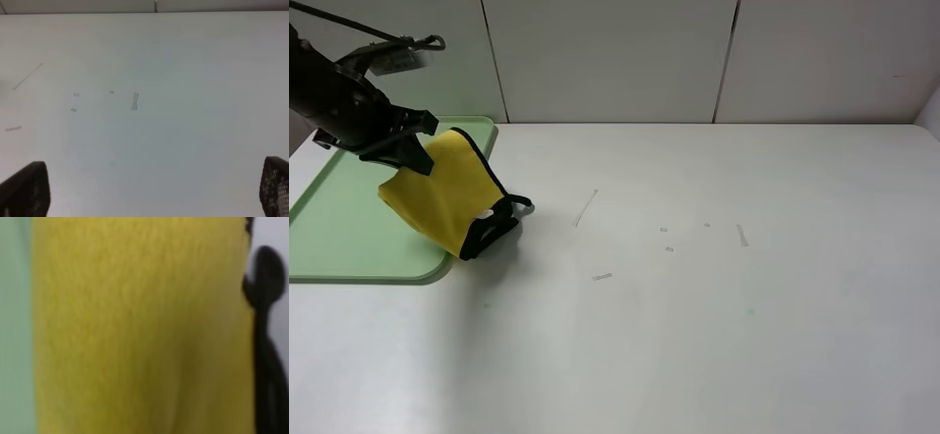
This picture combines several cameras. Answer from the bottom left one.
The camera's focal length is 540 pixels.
Between the surface at (21, 408) and the surface at (266, 282), which is further from where the shot was taken?
the surface at (266, 282)

Verify: the surface at (285, 315) has smaller depth from the camera than the surface at (25, 432). Write 1 for yes and 0 for no.
0

Please determine whether the surface at (282, 252) is closer to the camera than the surface at (4, 296). Write 1 for yes and 0 for no.
0

If you stretched a string from the surface at (21, 408) straight to the surface at (266, 282), how long would it be? Give it in inches.
around 5.1 in

depth of the surface at (3, 408)
Give it in inches.
around 8.9 in

Quick check: how far is the surface at (4, 296) from the surface at (282, 252)? Give it in inches.
around 5.3 in

What's the as-the-crow-flies distance from the surface at (25, 432) to the surface at (3, 408)? Give it in inches.
around 0.6 in

